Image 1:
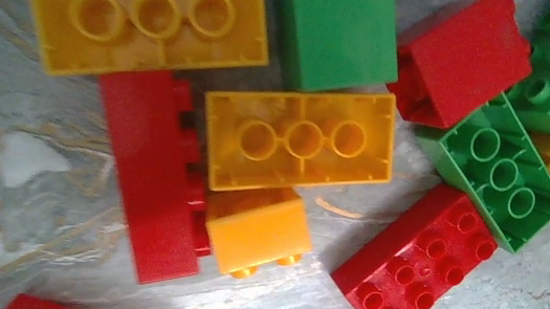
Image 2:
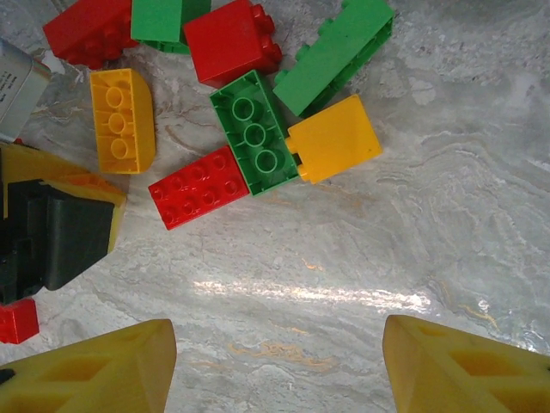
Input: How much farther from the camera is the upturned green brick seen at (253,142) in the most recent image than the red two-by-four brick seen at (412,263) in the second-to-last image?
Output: 2.8 cm
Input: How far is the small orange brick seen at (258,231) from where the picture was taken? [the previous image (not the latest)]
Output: 13.3 cm
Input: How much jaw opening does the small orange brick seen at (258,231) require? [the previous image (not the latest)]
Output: 3.2 cm
